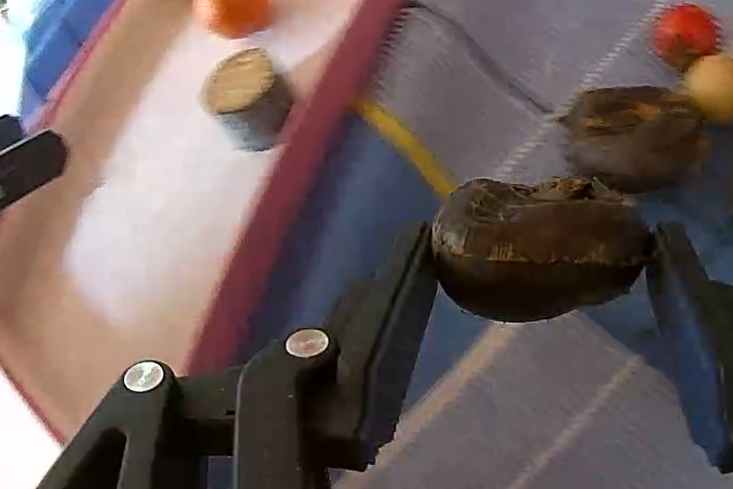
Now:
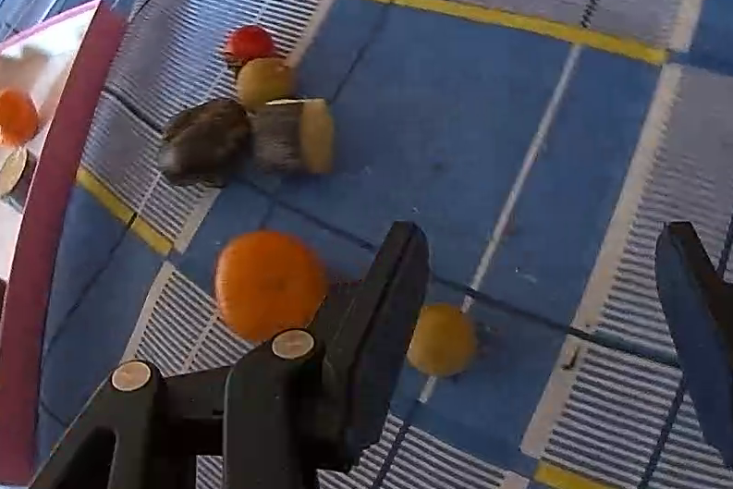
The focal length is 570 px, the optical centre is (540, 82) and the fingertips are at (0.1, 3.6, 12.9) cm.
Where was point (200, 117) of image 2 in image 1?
[645, 112]
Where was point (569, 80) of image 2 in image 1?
out of view
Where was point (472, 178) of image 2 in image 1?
out of view
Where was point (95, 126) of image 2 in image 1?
[401, 55]
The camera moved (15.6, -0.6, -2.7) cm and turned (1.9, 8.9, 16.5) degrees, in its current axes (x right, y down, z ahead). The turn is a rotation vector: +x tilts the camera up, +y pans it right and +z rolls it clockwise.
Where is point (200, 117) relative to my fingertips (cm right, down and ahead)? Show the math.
Same point in image 1: (645, 112)
Lens distortion: too large to triangulate
Depth ~ 21.4 cm
Right of the camera ~ -14.7 cm
Down from the camera ~ 1.5 cm
Offset = (right, down, depth) - fingertips = (-14.7, 1.5, 21.4) - (0.1, 3.6, 12.9) = (-14.8, -2.1, 8.5) cm
Between the fingers? no
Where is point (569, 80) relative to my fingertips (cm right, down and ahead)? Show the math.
Same point in image 1: out of view, so can't triangulate
Depth ~ 21.9 cm
Right of the camera = (x - centre x) * depth / focal length = (569 - 540) * 21.9 / 570 = 1.1 cm
Down from the camera = (y - centre y) * depth / focal length = (80 - 82) * 21.9 / 570 = -0.1 cm
Offset = (right, down, depth) - fingertips = (1.1, -0.1, 21.9) - (0.1, 3.6, 12.9) = (1.0, -3.7, 9.0) cm
Between the fingers? no
